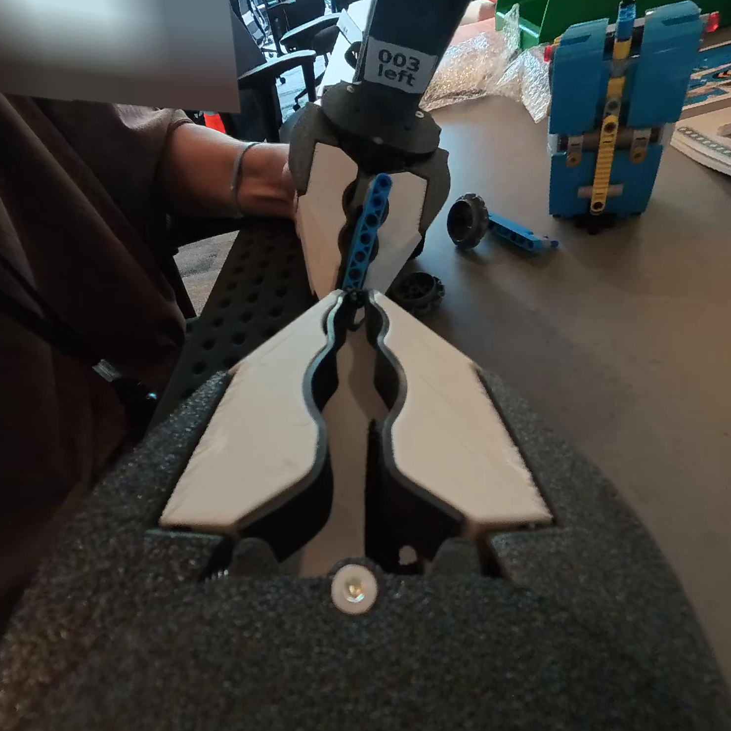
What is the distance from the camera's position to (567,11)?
0.407 metres

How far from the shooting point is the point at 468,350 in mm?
241

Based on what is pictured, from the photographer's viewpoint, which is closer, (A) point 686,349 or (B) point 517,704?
(B) point 517,704

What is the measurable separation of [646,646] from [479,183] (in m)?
0.376

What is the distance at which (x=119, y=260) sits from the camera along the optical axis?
1.099 ft

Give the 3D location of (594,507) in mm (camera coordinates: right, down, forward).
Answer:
(38, 23, 68)

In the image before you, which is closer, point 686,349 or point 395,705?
point 395,705

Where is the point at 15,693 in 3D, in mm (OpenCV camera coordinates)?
(-40, 37, 49)

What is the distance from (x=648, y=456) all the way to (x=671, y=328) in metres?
0.080

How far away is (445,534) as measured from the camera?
69 millimetres

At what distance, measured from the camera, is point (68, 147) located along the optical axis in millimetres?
306

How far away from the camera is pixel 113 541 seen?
63 mm

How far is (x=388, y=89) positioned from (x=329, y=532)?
253mm

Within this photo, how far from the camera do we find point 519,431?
81 mm

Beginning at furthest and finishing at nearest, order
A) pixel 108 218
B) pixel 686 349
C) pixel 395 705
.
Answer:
pixel 108 218 → pixel 686 349 → pixel 395 705

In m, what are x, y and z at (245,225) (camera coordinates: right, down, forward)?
(-0.118, -0.141, 0.381)

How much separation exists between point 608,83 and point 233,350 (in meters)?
0.272

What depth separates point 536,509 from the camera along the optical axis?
6.7 centimetres

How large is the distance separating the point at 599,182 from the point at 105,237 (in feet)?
1.212

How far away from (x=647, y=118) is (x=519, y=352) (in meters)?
0.146

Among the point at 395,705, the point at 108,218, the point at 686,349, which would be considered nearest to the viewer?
the point at 395,705

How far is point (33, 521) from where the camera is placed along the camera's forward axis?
0.849 ft
